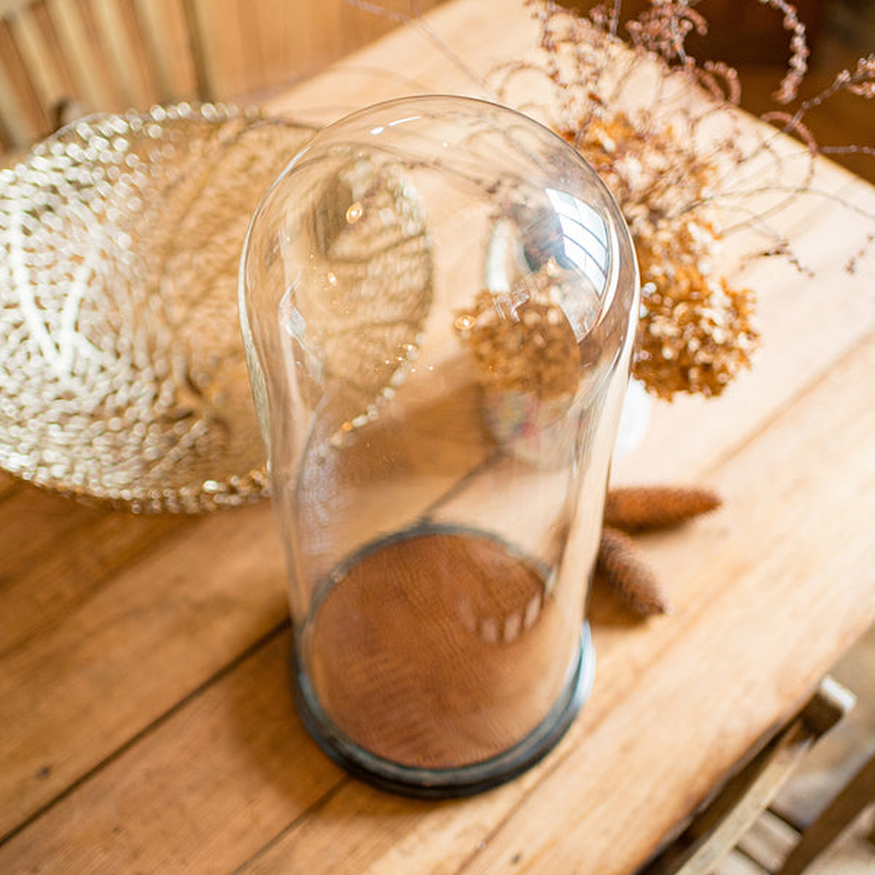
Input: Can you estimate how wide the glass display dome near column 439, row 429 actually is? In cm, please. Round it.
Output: 20 cm
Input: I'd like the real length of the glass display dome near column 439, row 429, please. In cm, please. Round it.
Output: 40 cm
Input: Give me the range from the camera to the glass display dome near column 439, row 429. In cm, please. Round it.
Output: 92 cm
